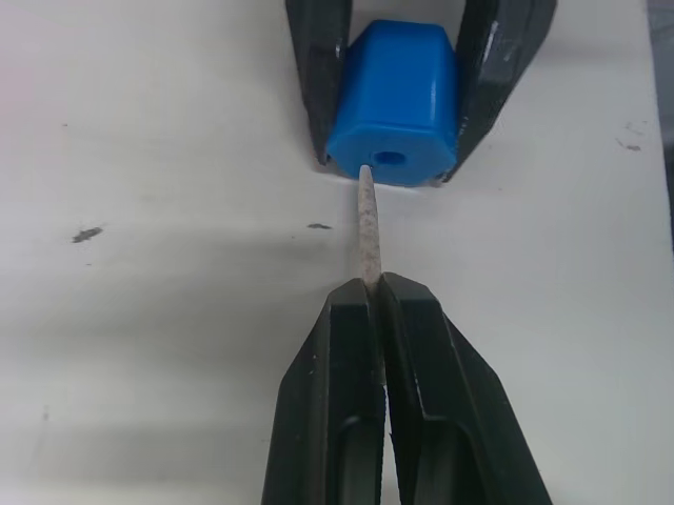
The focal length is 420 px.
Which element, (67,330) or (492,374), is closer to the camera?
(492,374)

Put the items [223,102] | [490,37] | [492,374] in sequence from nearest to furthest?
[492,374] < [490,37] < [223,102]

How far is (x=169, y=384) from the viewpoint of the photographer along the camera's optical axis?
0.102m

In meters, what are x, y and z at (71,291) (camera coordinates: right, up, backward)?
(-0.069, -0.011, -0.106)

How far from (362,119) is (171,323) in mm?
69

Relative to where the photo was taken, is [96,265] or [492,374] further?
[96,265]

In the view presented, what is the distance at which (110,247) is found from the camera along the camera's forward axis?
4.29 inches

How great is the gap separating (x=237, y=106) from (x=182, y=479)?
0.098m

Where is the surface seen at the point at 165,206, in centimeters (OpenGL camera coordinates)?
(-4.6, 1.2, -11.2)

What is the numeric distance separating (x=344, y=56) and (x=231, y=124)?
3.8cm

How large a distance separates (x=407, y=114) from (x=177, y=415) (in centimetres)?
8.9

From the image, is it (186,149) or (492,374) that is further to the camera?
(186,149)

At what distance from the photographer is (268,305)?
4.19 inches

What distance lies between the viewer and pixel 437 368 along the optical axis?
0.063 meters

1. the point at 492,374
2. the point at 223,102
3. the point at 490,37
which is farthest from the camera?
the point at 223,102

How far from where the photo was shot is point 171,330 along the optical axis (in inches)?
4.12

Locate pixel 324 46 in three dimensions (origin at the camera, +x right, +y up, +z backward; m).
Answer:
(-0.003, 0.046, -0.092)

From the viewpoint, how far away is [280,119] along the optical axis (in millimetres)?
118

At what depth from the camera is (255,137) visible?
0.117 meters

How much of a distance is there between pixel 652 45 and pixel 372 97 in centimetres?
10.7

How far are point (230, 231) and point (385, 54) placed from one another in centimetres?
5.9

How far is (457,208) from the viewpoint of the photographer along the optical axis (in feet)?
0.385

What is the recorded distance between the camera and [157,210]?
0.365 ft
